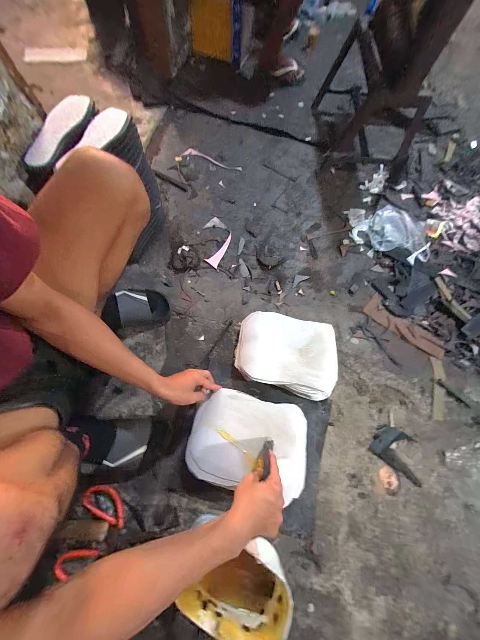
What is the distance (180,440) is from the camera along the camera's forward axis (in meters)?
0.563

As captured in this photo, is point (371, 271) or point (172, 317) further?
point (371, 271)

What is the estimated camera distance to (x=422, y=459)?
1.867 feet

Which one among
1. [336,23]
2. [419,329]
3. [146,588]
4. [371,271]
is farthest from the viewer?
[336,23]

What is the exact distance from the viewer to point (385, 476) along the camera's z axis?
554 mm

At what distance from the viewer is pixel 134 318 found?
630 millimetres

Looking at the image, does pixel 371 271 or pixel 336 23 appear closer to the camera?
pixel 371 271

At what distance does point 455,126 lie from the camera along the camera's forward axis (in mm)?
1050

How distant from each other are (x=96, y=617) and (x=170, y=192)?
41.98 inches

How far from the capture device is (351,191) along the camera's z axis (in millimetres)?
917

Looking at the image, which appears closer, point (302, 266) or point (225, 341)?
point (225, 341)

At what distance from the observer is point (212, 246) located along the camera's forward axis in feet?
2.671

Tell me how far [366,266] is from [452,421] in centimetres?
52.1

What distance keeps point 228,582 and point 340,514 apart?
284 millimetres

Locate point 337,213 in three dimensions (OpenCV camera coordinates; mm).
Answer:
(383, -420, 885)

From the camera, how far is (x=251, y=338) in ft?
1.946

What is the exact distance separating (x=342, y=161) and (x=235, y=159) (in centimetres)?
44.1

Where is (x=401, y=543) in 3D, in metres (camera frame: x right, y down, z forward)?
(0.365, 0.507, 0.508)

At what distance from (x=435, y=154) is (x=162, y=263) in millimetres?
1233

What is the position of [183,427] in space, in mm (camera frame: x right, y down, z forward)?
(-146, 275, 574)

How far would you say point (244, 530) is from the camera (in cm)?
34.0

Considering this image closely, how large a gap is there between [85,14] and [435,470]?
8.608 ft

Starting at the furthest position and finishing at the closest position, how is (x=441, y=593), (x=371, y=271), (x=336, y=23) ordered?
(x=336, y=23), (x=371, y=271), (x=441, y=593)
